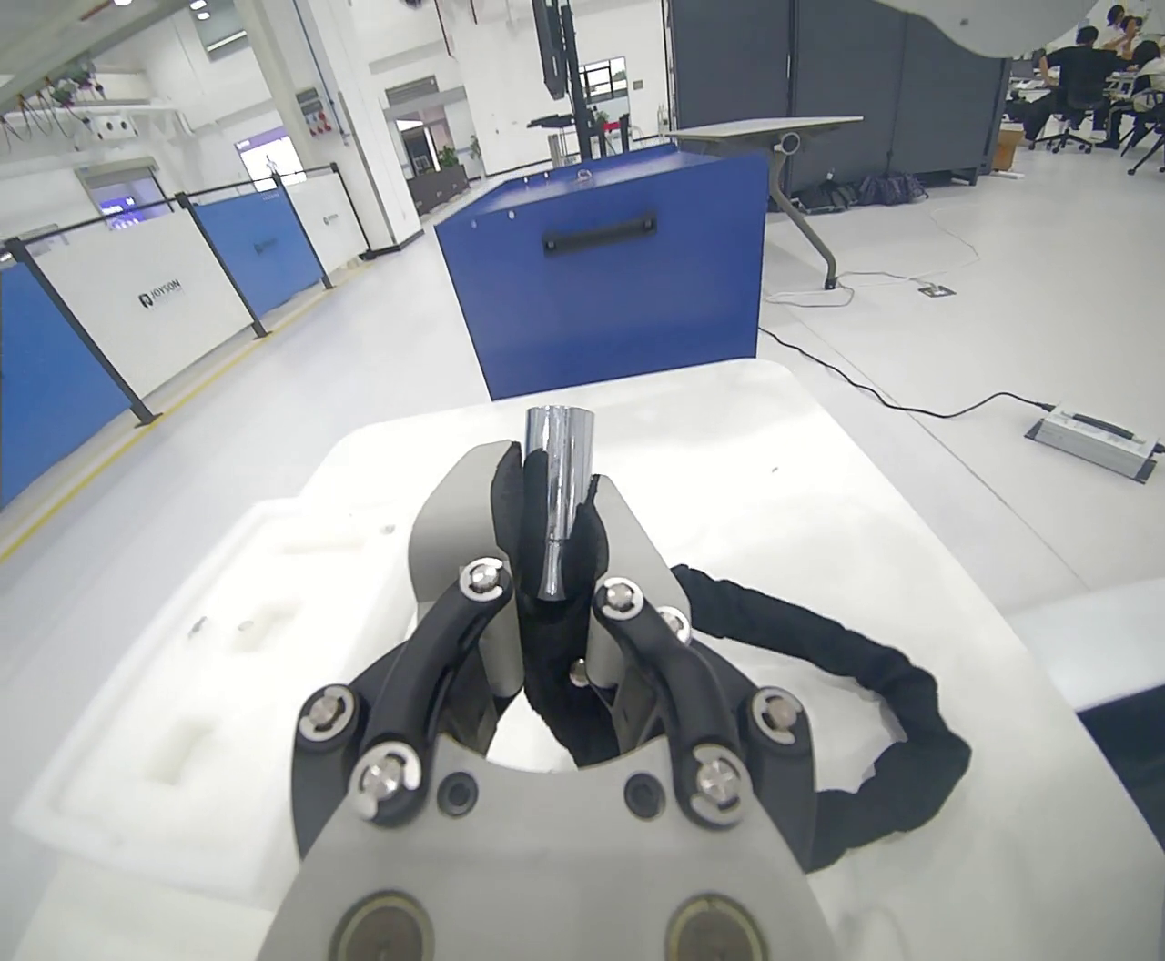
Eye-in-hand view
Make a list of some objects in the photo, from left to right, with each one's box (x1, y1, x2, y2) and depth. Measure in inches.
white foam tray: [15, 500, 415, 906]; 9.5 in
white partition panel: [36, 211, 250, 396]; 113.0 in
blue partition panel: [196, 189, 322, 317]; 153.2 in
white partition panel: [287, 174, 368, 273]; 193.8 in
blue partition panel: [436, 146, 768, 399]; 21.5 in
white folding table: [664, 116, 864, 289]; 72.1 in
black bag: [795, 180, 858, 215]; 140.3 in
black bag: [857, 174, 928, 206]; 133.1 in
cardboard box: [992, 124, 1023, 171]; 140.2 in

